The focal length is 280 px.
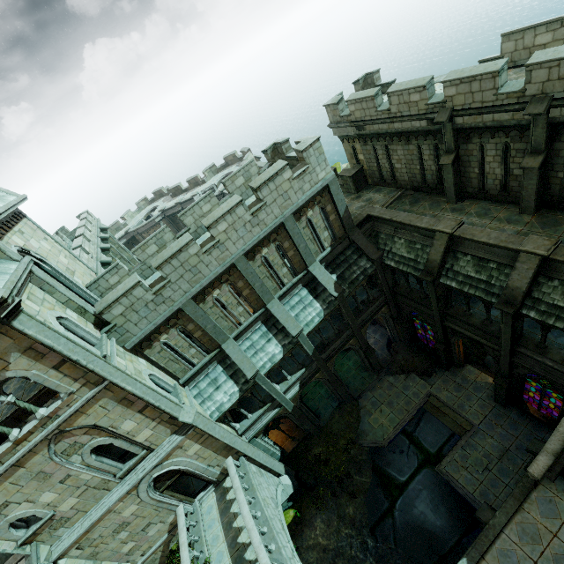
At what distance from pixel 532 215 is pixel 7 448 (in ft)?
72.6

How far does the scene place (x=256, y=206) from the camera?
13.2 meters

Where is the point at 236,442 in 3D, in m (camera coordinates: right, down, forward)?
(-2.35, 8.34, 14.62)

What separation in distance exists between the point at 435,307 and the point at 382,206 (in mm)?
6970

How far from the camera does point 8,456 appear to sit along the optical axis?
369 inches

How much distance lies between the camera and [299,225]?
14961 mm

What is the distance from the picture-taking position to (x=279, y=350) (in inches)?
623

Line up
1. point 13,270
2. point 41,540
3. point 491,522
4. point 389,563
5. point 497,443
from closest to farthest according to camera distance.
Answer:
point 13,270 → point 491,522 → point 41,540 → point 389,563 → point 497,443

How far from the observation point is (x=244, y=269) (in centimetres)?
1396

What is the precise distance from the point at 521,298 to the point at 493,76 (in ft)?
27.7

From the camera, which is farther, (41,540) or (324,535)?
(324,535)

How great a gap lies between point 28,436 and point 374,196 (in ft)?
68.6

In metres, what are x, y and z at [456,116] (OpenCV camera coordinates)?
(7.68, -7.29, 12.45)

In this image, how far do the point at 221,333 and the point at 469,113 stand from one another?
1502 cm

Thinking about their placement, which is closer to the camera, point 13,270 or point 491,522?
point 13,270

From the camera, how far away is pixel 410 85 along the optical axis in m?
13.2

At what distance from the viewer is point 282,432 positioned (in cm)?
1931

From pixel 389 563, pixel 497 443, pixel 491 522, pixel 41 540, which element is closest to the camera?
pixel 491 522

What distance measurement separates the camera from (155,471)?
12.5 meters

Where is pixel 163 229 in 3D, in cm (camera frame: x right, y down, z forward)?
(-616, -272, 1465)

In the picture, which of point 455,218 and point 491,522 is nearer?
point 491,522

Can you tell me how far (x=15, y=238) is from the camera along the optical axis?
1162 centimetres

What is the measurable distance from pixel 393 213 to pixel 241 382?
12.7 metres
